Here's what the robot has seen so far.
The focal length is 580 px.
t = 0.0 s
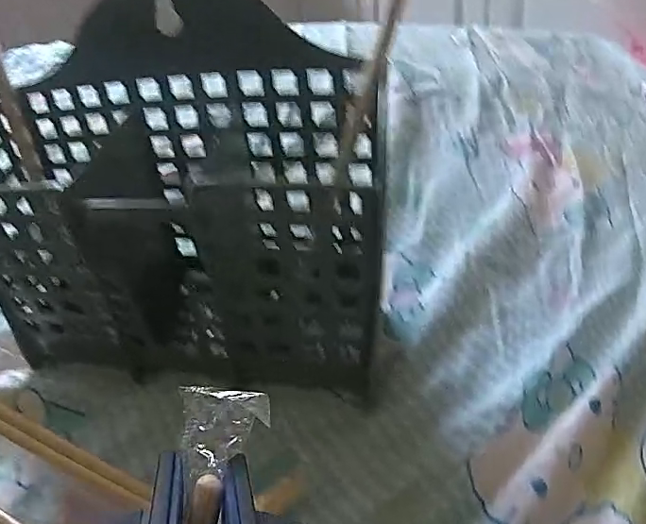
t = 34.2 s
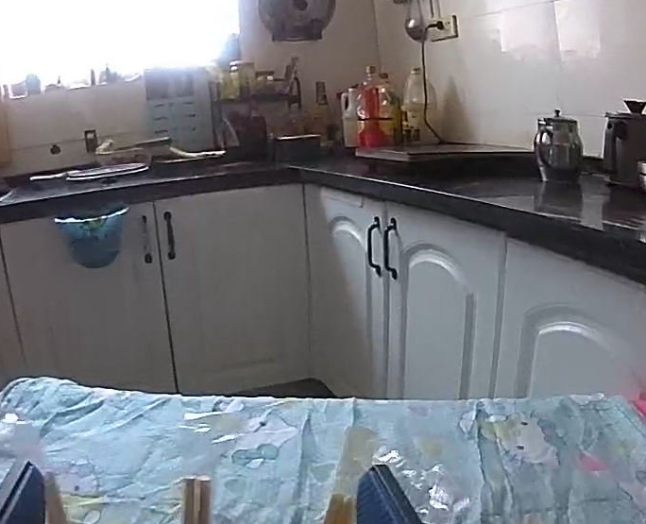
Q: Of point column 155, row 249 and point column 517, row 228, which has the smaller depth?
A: point column 517, row 228
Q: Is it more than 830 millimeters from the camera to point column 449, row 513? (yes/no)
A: no
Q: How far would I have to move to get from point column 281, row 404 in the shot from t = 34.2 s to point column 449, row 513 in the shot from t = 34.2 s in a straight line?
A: roughly 248 millimeters
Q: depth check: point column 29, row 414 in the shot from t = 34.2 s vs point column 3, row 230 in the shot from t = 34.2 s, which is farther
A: point column 3, row 230 in the shot from t = 34.2 s
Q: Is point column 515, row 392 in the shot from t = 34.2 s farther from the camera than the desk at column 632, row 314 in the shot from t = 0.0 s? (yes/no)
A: yes
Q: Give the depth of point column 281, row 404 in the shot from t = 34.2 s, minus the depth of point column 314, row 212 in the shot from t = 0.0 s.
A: 430 millimeters
